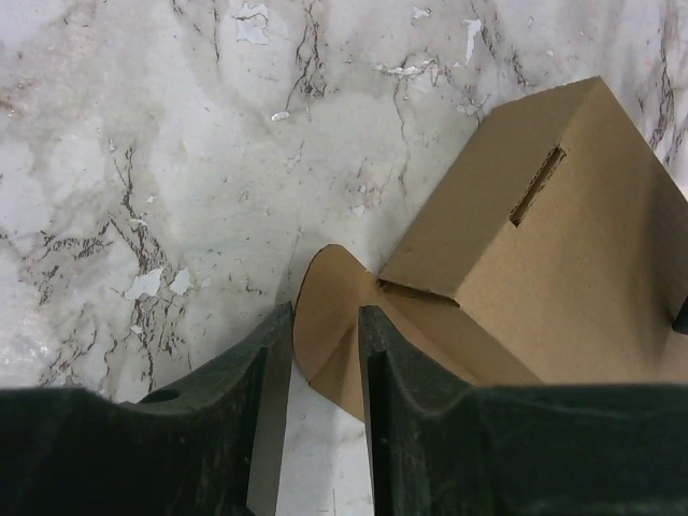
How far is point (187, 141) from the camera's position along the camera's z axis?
5.48 inches

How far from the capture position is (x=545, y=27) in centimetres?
19.3

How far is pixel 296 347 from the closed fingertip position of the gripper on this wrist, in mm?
19

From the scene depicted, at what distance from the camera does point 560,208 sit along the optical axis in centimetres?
13.0

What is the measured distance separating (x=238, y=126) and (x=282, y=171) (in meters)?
0.021

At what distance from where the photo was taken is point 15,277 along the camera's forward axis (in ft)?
0.406

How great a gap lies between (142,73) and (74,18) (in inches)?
0.89

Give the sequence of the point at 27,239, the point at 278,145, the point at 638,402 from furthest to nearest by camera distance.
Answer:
1. the point at 278,145
2. the point at 27,239
3. the point at 638,402

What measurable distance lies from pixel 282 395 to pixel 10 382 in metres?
0.084

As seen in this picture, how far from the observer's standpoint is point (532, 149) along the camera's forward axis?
0.445ft

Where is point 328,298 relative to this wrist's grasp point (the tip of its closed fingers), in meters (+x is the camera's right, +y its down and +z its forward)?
(0.000, -0.004, 0.009)

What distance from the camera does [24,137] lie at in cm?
12.2

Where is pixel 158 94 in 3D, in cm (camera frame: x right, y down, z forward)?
(-6.0, -5.3, 13.5)

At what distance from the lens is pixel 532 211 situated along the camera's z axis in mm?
127

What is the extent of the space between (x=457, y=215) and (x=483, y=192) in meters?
0.011

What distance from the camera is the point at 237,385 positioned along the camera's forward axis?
0.079 m

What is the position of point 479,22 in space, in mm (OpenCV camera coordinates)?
(57, -102, 179)

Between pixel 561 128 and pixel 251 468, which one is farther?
pixel 561 128

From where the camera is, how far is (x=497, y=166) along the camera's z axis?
14.7 cm

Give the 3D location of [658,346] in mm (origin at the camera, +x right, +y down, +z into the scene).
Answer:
(115, 32, 154)

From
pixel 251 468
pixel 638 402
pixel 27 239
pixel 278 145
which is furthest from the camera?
pixel 278 145

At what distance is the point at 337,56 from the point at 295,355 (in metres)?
0.112

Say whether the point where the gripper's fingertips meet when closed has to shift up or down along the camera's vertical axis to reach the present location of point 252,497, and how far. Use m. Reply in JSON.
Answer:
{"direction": "down", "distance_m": 0.026}

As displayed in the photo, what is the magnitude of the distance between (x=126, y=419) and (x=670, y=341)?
0.185 m

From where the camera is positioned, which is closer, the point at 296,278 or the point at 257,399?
the point at 257,399

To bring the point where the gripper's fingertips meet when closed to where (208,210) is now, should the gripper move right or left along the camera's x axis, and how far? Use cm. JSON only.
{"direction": "left", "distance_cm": 4.0}

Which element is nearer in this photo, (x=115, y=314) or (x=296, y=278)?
(x=115, y=314)
